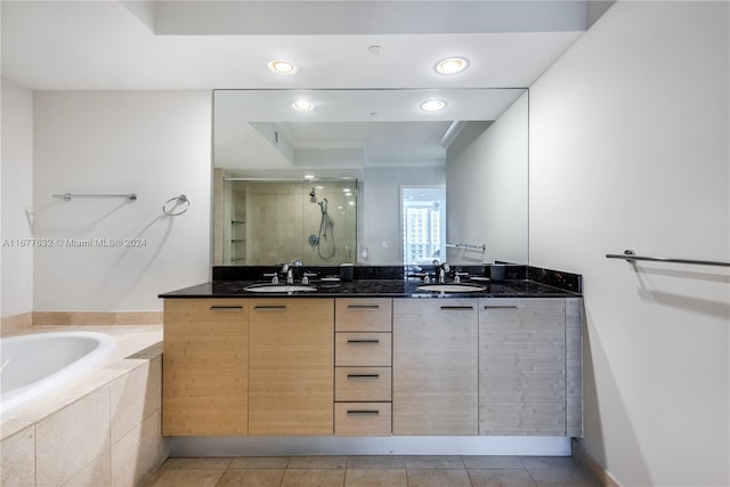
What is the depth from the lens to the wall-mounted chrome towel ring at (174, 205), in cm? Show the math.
Opposite edges: (162, 205), (190, 205)
Real span parallel to the image plane ≈ 18.6 cm
Span in the image = 190 − 162 = 28 px
Focal length ≈ 320 px
Depth = focal length × real span / span in the image = 320 × 18.6 / 28 = 212.6 cm
